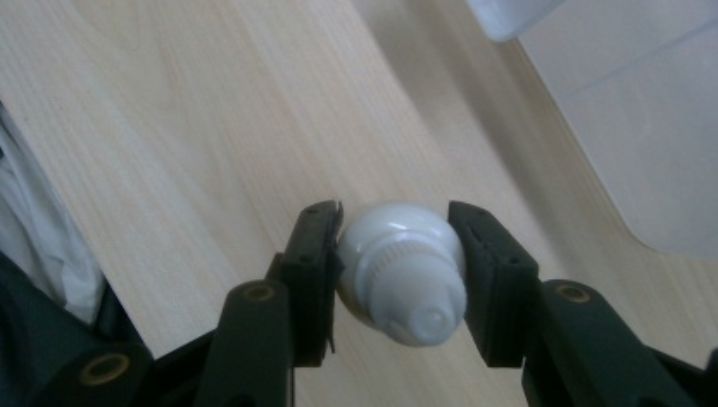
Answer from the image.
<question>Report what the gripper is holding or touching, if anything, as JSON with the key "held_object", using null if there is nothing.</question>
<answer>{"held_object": "small white bottle"}</answer>
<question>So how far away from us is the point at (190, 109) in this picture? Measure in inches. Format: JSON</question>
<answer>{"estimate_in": 6.5}</answer>
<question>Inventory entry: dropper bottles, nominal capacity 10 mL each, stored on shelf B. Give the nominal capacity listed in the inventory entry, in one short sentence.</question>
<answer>The listed nominal capacity is 10 mL each.</answer>
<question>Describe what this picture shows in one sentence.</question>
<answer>A black two-fingered gripper holds a small white bottle with a ridged cap above a light wood-grain surface, with a translucent plastic container at the upper right and some fabric at the left edge.</answer>
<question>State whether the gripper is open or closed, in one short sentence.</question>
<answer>The gripper is closed around an object.</answer>
